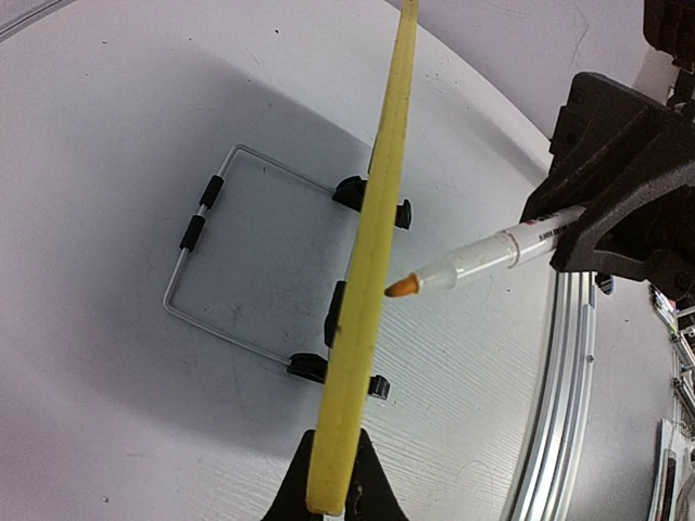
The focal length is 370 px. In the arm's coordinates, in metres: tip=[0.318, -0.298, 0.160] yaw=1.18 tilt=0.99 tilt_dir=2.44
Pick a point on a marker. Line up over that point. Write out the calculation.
Marker: at (527, 241)
Going straight down, the gripper lands at: (238, 430)
Gap right in the picture ~ 0.033 m
Gap up in the picture ~ 0.047 m
Picture right, in the arm's axes = (cos(yaw), sin(yaw)) = (cos(1.18), sin(1.18)) = (0.381, 0.925)
Picture up, in the arm's axes = (-sin(yaw), cos(yaw)) = (-0.925, 0.381)
Move = gap right * picture right + gap up * picture up = 0.033 * (0.381, 0.925) + 0.047 * (-0.925, 0.381) = (-0.031, 0.048) m
New position = tip + move = (0.318, -0.298) + (-0.031, 0.048) = (0.287, -0.250) m
Distance to move = sqrt((-0.031)**2 + 0.048**2) = 0.057 m
Already lined up (within 0.02 m)? 0.057 >= 0.02, so no
